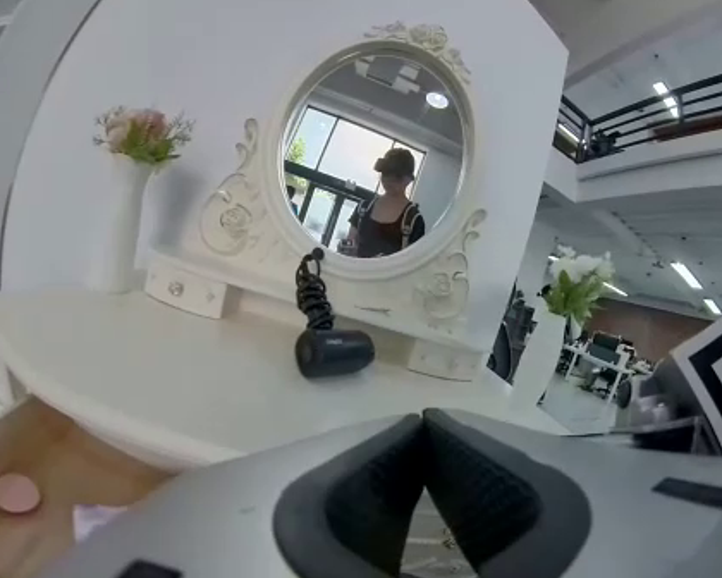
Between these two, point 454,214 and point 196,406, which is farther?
point 454,214

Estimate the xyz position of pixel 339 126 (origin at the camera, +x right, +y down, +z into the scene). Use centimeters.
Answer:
(-6.5, -38.7, 56.9)

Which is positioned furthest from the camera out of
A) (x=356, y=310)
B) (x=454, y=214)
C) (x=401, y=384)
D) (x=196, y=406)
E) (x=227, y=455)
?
(x=454, y=214)

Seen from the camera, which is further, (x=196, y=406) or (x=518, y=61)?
(x=518, y=61)

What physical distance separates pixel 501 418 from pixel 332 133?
2.324ft

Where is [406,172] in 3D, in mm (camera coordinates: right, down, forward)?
(104, -287, 597)

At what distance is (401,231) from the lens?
61.0 centimetres

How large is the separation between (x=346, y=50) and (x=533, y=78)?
0.602 metres

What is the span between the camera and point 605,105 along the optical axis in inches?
93.40

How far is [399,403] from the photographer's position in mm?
390

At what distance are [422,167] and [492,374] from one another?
57.7cm

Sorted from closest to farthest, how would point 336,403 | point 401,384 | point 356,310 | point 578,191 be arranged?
1. point 336,403
2. point 401,384
3. point 356,310
4. point 578,191

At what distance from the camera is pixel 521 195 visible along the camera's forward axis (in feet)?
2.061

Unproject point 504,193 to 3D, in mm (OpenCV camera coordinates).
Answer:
(384, -265, 608)

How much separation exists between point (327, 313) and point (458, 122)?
58.5 cm

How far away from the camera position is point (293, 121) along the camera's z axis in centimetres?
54.5

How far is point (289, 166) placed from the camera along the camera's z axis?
565mm

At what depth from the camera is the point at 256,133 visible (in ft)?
1.713

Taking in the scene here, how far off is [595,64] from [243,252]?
4922 millimetres

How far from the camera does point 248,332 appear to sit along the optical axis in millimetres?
475

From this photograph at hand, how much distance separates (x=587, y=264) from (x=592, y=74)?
15.572ft

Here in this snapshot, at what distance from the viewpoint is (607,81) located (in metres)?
2.201
